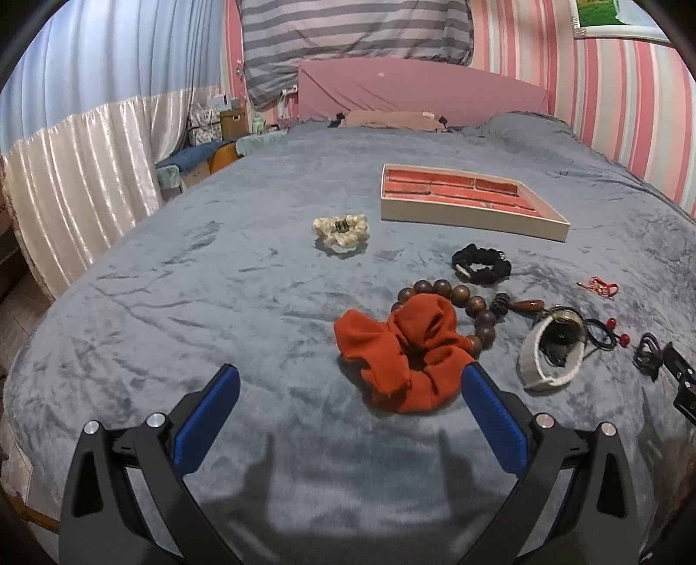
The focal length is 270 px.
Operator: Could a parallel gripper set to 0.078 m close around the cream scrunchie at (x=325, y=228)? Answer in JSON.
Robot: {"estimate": true}
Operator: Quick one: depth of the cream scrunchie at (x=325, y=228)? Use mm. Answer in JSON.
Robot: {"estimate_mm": 309}
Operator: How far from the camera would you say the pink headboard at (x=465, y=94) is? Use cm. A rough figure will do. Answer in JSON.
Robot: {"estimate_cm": 145}
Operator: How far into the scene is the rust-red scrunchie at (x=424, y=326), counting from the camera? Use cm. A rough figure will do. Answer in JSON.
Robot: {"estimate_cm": 17}
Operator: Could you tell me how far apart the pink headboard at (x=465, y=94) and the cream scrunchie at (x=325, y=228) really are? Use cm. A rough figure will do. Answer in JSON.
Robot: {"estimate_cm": 196}
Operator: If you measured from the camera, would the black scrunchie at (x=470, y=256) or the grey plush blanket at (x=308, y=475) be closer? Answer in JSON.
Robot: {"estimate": "grey plush blanket"}
